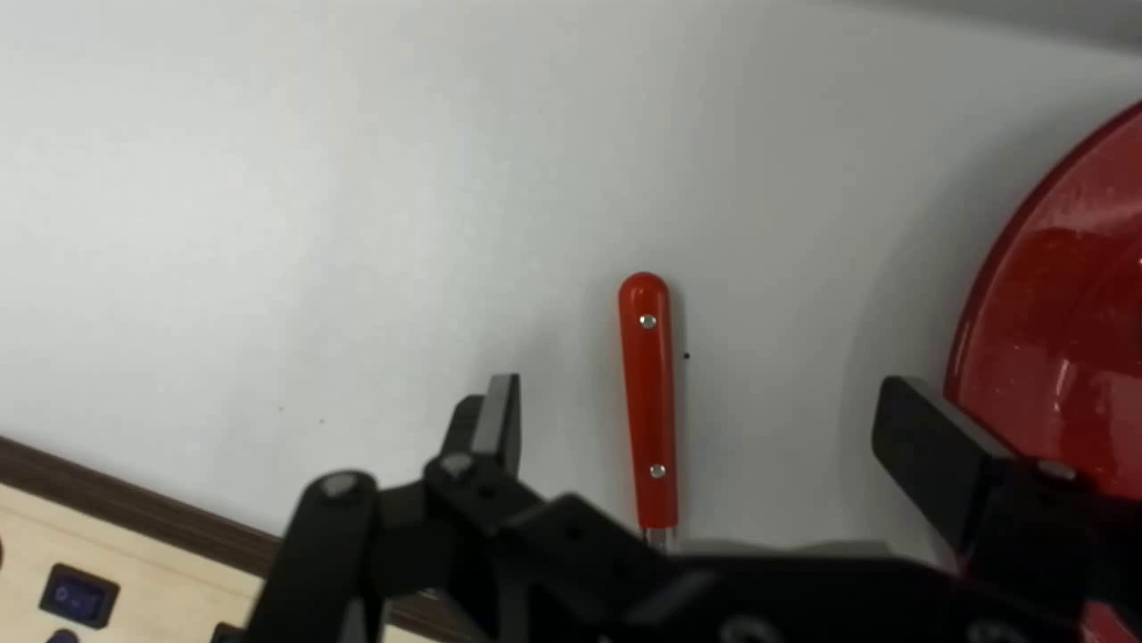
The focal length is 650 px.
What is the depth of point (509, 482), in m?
0.11
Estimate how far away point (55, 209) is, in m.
0.23
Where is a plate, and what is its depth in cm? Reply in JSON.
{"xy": [1062, 331], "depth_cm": 21.4}
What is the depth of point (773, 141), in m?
0.23
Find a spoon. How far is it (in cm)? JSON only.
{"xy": [651, 403], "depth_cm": 22.0}
